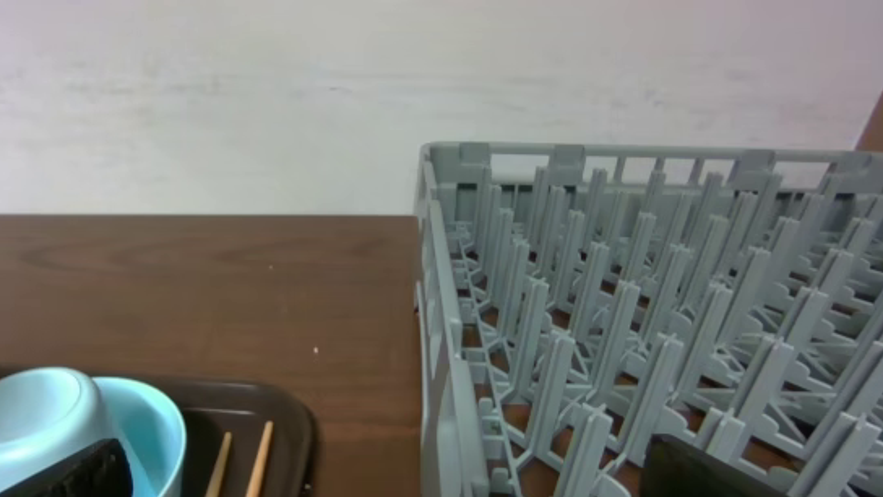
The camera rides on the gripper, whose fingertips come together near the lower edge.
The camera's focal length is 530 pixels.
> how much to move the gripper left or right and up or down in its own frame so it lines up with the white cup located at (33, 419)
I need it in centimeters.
left by 13.8; down by 6.5
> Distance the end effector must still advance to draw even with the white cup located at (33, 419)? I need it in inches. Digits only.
3.9
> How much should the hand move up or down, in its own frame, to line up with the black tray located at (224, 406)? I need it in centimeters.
down by 13.8
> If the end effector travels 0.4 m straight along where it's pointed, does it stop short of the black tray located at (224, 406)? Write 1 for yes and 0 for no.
0
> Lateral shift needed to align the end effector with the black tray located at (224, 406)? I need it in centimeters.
left by 9.7
